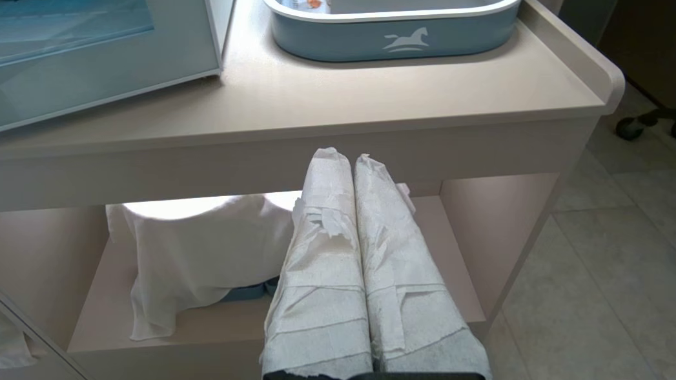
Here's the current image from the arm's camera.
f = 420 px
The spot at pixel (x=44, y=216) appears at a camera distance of 0.729 m.
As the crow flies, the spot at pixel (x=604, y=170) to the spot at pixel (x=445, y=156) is 1.501 m.
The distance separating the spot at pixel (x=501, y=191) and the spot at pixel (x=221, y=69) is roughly 0.486 m.
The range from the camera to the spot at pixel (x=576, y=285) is 1.331 m.
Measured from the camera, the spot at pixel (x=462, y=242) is 0.906 m away.
